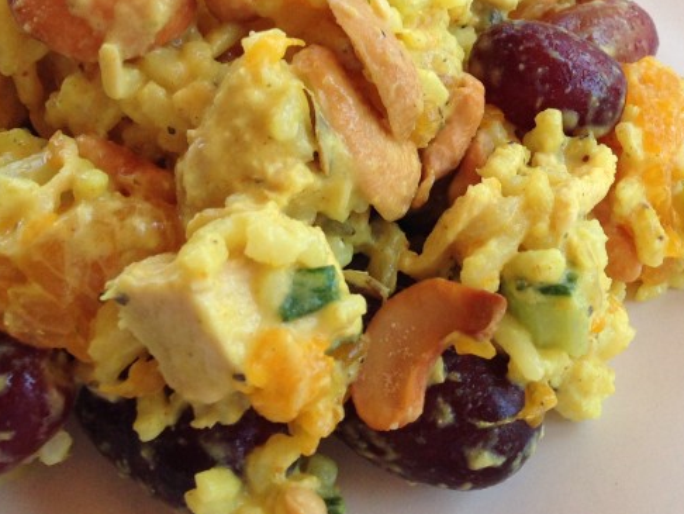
The range from the camera to the dark purple grape at 169,447 is 219mm.
At full length, the dark purple grape at 169,447 measures close to 25mm.
The photo places the cashew nut at 95,4 at a depth of 230mm.
